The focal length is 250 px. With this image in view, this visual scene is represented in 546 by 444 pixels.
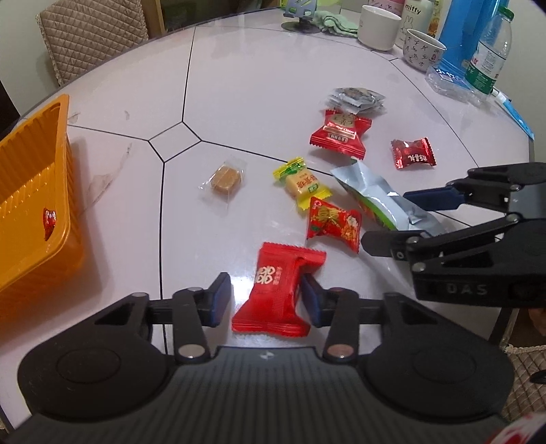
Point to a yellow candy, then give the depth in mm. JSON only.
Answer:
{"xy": [302, 183], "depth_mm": 207}

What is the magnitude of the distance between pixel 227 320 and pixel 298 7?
555mm

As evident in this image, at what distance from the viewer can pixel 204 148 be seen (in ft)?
0.80

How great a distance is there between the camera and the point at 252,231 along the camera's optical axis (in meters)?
0.20

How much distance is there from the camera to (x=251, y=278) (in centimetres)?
18.0

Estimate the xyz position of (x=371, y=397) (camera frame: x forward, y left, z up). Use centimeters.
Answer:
(4.2, -2.3, -4.0)

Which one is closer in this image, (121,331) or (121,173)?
(121,331)

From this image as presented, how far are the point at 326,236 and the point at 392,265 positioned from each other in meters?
0.06

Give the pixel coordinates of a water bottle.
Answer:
(490, 60)

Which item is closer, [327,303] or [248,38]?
[327,303]

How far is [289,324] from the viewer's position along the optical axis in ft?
0.45

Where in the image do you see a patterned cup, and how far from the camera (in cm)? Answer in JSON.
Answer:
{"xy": [423, 50], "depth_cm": 33.0}

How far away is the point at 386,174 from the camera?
0.23 metres

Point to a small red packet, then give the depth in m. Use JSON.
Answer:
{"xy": [333, 222], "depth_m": 0.183}

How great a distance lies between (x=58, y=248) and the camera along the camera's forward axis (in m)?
0.12

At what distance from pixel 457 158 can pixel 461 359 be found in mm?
310

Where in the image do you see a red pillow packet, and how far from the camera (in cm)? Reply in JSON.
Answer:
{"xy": [340, 133], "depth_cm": 22.1}

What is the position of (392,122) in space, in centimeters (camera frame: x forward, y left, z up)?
(27.9, -16.0, 11.9)

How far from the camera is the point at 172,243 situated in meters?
0.19

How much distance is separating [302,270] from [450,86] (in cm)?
43.8

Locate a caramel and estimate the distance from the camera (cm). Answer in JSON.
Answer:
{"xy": [225, 179], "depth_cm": 20.8}

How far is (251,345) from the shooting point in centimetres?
15.7

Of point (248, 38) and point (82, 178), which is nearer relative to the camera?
point (82, 178)
